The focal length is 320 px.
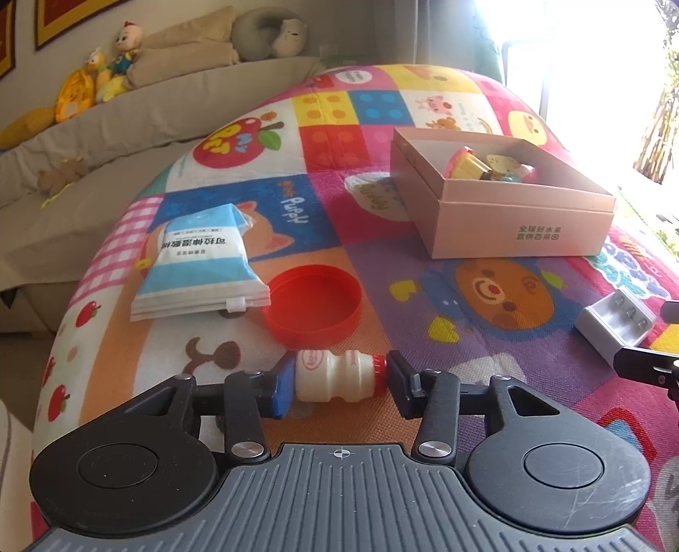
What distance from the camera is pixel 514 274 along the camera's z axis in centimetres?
22.8

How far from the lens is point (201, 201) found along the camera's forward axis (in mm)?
355

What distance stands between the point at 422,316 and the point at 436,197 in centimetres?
8.9

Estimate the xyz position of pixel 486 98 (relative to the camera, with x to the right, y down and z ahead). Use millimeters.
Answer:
(303, -376, 528)

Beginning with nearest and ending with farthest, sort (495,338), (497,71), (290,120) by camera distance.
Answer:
(495,338)
(290,120)
(497,71)

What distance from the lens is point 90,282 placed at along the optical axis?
241 millimetres

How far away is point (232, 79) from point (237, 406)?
4.000 feet

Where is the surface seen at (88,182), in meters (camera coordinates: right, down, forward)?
(-0.861, -0.334, 0.794)

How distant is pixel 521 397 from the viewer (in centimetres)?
8.1

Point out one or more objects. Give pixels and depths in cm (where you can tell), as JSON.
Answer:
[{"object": "patchwork play mat", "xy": [488, 340], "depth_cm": 17.9}, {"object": "small white drink bottle", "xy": [338, 379], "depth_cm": 13.0}, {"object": "upturned red lid", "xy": [313, 304], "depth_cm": 20.3}, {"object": "pink cardboard box", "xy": [509, 229], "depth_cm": 22.7}, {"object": "white battery charger", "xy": [613, 325]}]

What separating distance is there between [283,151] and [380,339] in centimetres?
33.5

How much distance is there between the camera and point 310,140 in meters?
0.432

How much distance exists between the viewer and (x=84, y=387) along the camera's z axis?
0.478ft

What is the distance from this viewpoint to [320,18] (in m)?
1.003

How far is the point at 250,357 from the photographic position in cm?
17.5

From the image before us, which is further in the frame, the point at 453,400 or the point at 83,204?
the point at 83,204

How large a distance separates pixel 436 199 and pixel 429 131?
0.188 m

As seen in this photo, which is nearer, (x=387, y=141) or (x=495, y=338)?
(x=495, y=338)
